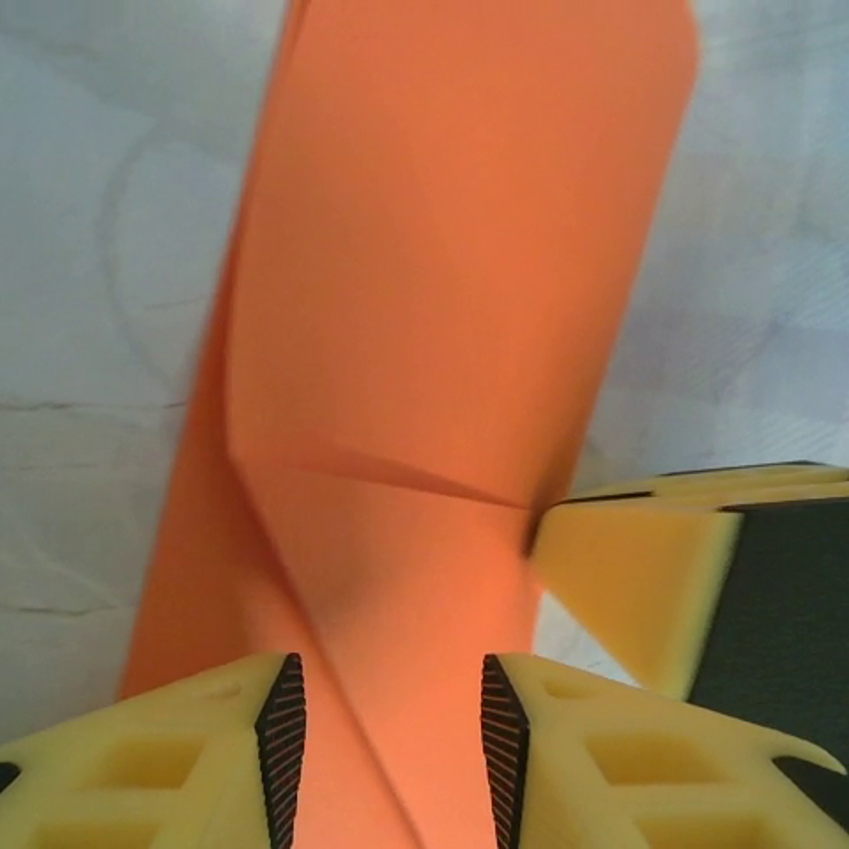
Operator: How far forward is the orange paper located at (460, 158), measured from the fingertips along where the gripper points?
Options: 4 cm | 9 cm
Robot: 4 cm
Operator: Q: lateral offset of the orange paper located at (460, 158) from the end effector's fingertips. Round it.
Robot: right by 1 cm
